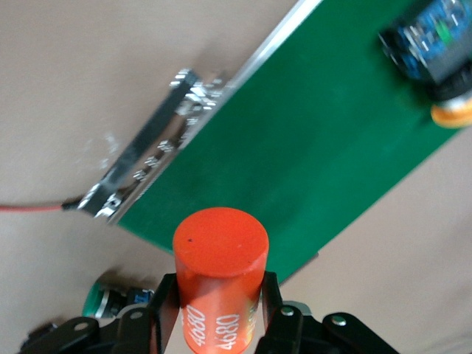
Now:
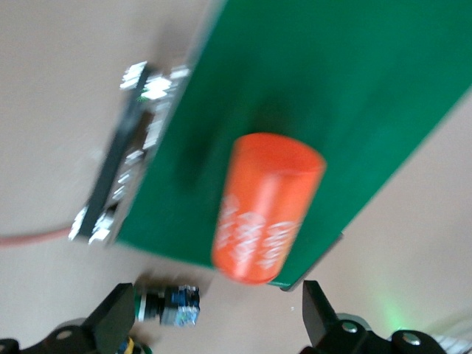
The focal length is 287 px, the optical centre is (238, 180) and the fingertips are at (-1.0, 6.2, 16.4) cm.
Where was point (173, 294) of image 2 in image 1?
[137, 295]
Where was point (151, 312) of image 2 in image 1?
[111, 310]
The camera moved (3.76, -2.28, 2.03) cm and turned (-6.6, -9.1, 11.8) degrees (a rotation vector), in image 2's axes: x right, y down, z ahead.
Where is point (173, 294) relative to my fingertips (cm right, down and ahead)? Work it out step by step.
Same point in image 1: (137, 295)
Lens distortion: small
Corrected for the turn = (137, 295) rotated by (6.6, 9.1, -11.8) degrees = (209, 267)
Shift in x = 209 - 173 = 36 px
Pixels from centre = 209 - 238 = -29 px
Depth = (focal length × move right - pixels from centre × move ahead) / shift = (287 × 3.76 - (-29) × 2.03) / 36 = (1079.12 - (-58.87)) / 36 = 1137.99 / 36 = 31.6 cm
Right of the camera = (x - centre x) × depth / focal length = (173 - 238) × 31.6 / 287 = -7.2 cm
Down from the camera = (y - centre y) × depth / focal length = (294 - 180) × 31.6 / 287 = 12.6 cm
Offset = (right, down, depth) - fingertips = (-7.2, 12.6, 31.6) - (-1.0, 6.2, 16.4) = (-6.2, 6.4, 15.2) cm
Between the fingers? no
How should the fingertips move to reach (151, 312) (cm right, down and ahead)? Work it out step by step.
Same point in image 1: (111, 310)
Lens distortion: small
Corrected for the turn = (111, 310) rotated by (6.6, 9.1, -11.8) degrees = (189, 283)
Shift in x = 189 - 151 = 38 px
Pixels from centre = 189 - 238 = -49 px
Depth = (focal length × move right - pixels from centre × move ahead) / shift = (287 × 3.76 - (-49) × 2.03) / 38 = (1079.12 - (-99.47)) / 38 = 1178.59 / 38 = 31.0 cm
Right of the camera ≈ -9.5 cm
Down from the camera ≈ 14.5 cm
Offset = (right, down, depth) - fingertips = (-9.5, 14.5, 31.0) - (-1.0, 6.2, 16.4) = (-8.5, 8.3, 14.6) cm
Between the fingers? no
